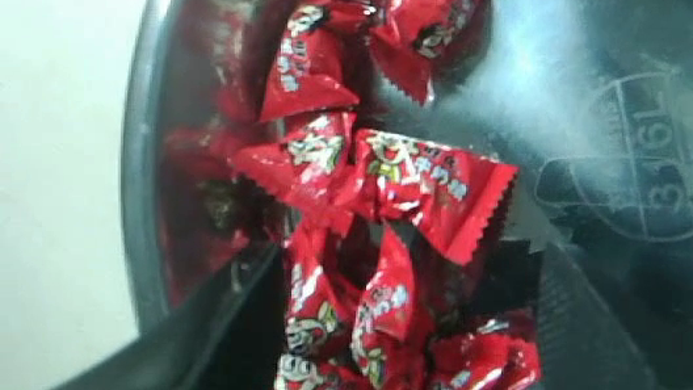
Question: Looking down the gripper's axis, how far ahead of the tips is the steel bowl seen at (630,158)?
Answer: ~3.4cm

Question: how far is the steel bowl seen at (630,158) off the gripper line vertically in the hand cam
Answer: 1.1cm up

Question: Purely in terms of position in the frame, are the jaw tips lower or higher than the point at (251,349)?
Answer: higher

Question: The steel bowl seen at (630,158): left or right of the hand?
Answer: right

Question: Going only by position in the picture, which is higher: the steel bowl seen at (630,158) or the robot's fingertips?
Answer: the steel bowl seen at (630,158)

